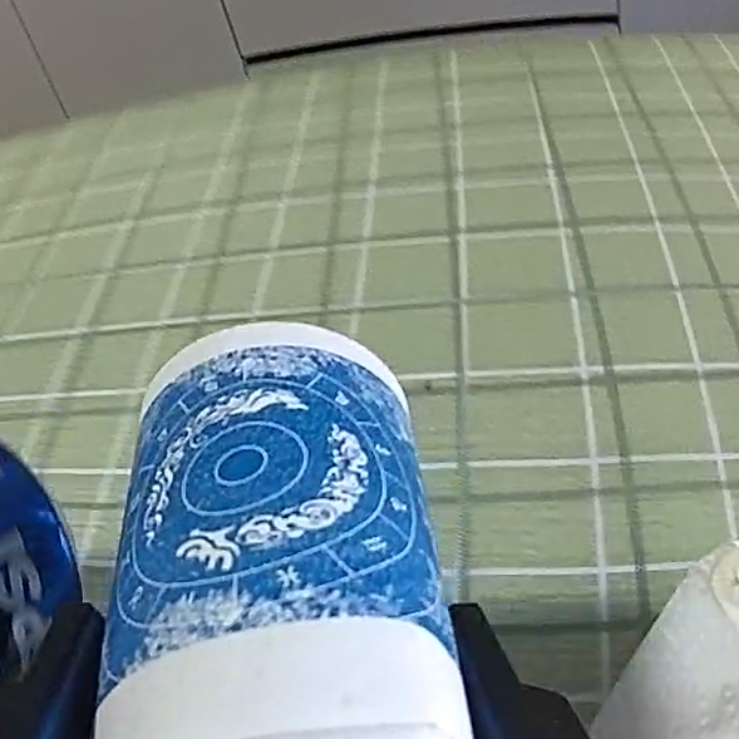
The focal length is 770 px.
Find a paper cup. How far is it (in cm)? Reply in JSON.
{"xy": [281, 699], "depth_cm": 7.9}
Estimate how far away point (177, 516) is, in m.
0.104
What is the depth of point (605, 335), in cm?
22.2
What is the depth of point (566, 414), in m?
0.209
